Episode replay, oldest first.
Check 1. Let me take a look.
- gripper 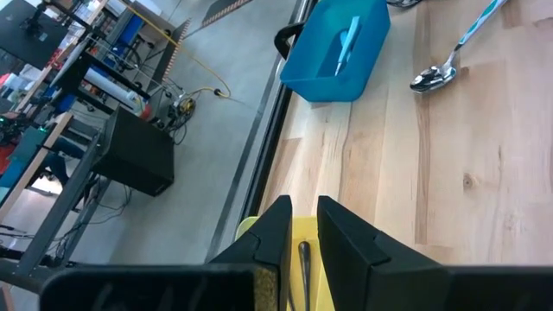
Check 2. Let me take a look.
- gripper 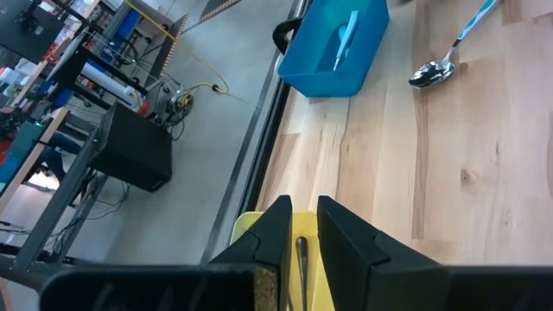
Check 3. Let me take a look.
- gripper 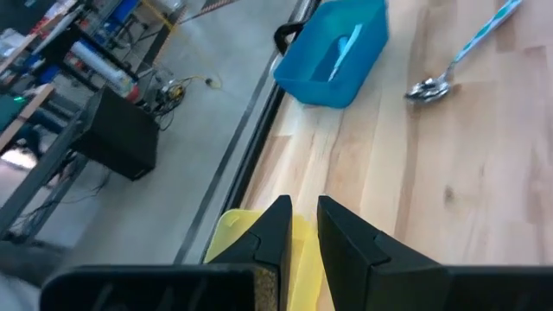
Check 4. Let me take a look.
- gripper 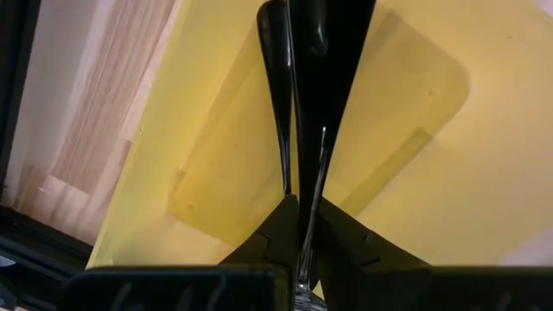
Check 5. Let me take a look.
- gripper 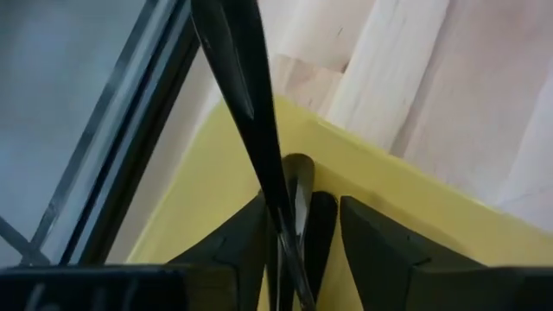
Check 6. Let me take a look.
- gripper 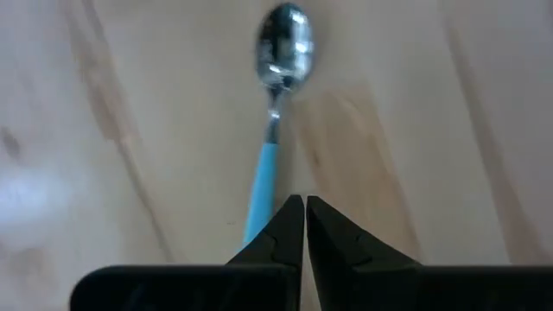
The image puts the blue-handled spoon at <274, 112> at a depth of 16 cm.
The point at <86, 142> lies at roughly 17 cm from the camera.
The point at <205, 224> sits 17 cm from the camera.
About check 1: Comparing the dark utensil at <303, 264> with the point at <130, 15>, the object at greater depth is the point at <130, 15>.
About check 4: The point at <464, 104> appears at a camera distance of 14 cm.
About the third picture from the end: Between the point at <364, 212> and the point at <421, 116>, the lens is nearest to the point at <421, 116>.
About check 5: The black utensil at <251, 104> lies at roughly 6 cm from the camera.
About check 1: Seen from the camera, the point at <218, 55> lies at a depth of 301 cm.
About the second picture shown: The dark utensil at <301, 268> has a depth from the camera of 34 cm.
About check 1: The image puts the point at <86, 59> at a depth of 267 cm.
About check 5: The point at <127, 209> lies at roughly 18 cm from the camera.
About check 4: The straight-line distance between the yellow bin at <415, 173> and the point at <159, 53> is 15 cm.
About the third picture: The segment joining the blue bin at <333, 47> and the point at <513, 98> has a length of 29 cm.
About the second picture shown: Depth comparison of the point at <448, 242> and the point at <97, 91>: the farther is the point at <97, 91>.
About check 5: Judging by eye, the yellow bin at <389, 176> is 14 cm from the camera.
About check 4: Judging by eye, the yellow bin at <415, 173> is 16 cm from the camera.
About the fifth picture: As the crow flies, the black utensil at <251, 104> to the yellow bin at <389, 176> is 10 cm.
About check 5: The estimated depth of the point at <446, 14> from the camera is 14 cm.
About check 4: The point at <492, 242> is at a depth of 18 cm.
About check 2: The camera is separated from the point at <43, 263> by 248 cm.
